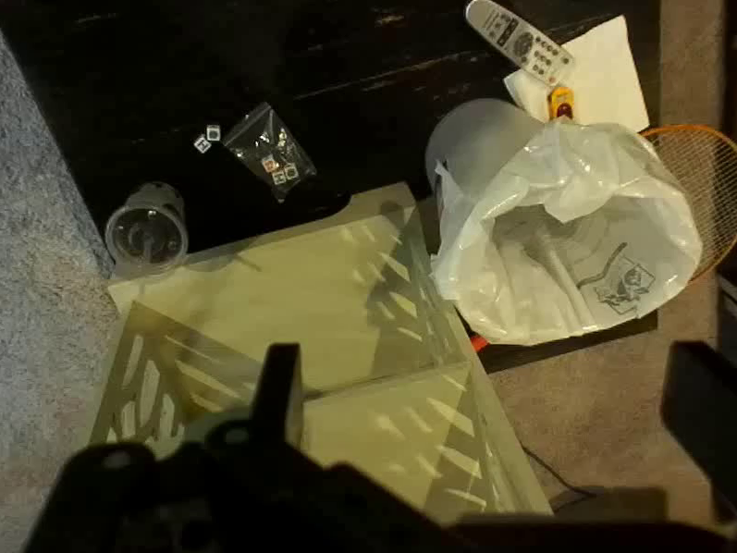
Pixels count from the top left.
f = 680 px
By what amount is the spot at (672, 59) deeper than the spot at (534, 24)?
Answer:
Roughly 47.0 cm farther from the camera.
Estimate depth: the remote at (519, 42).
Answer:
It's roughly 86.5 cm from the lens.
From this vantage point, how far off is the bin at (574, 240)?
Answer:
It's 81.9 cm away.
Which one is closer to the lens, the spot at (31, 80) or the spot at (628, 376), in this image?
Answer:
That's the spot at (31, 80).
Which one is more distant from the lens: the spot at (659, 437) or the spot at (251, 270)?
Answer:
That would be the spot at (659, 437).
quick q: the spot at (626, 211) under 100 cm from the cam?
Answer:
Yes
